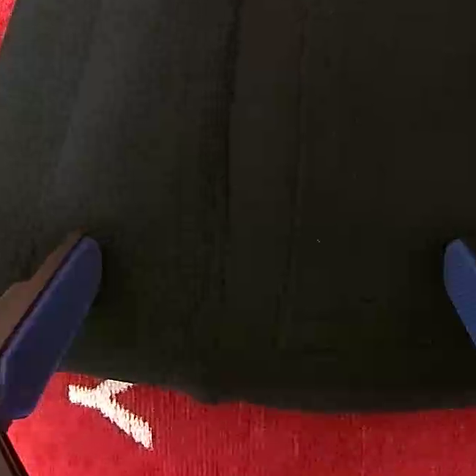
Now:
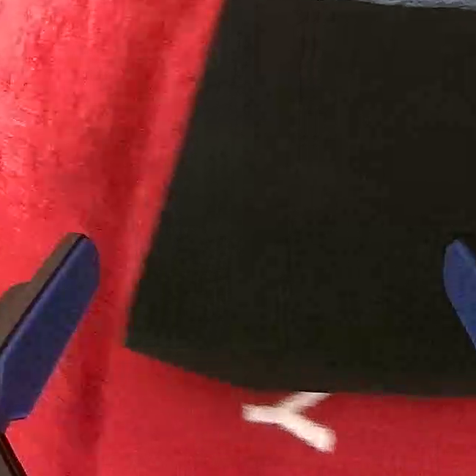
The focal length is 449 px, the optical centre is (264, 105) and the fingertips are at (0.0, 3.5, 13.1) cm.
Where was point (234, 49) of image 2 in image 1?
[32, 4]
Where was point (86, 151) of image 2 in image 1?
out of view
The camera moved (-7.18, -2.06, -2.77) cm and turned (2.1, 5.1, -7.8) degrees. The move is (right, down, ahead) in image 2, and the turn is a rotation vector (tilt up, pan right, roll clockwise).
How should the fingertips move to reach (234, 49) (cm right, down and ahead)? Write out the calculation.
In image 1: (32, 4)
Lens distortion: too large to triangulate
Estimated depth ≈ 16.0 cm
Right of the camera = (x - centre x) · depth / focal length = (234 - 264) · 16.0 / 449 = -1.1 cm
Down from the camera = (y - centre y) · depth / focal length = (49 - 105) · 16.0 / 449 = -2.0 cm
Offset = (right, down, depth) - fingertips = (-1.1, -2.0, 16.0) - (0.0, 3.5, 13.1) = (-1.1, -5.5, 2.9) cm
Would closing now pinch that exact spot? no
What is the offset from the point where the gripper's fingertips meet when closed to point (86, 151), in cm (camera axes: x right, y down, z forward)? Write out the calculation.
In image 1: out of view, so can't triangulate
Estimated depth ≈ 15.7 cm
Right of the camera ≈ -6.6 cm
Down from the camera ≈ 1.7 cm
Offset = (right, down, depth) - fingertips = (-6.6, 1.7, 15.7) - (0.0, 3.5, 13.1) = (-6.6, -1.8, 2.6) cm
Would closing now pinch that exact spot? no
